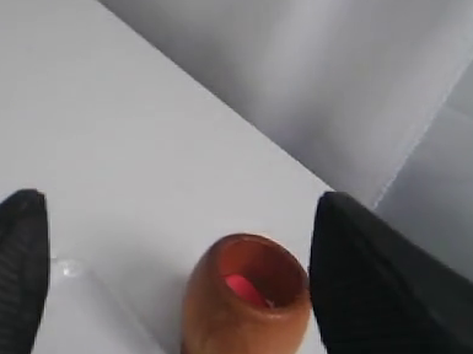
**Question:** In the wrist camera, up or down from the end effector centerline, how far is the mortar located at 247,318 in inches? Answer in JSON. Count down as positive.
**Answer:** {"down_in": 9.5}

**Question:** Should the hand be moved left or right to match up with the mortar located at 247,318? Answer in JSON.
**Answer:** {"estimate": "right"}

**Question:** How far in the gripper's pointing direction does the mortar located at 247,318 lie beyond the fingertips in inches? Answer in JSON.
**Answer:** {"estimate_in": 10.5}

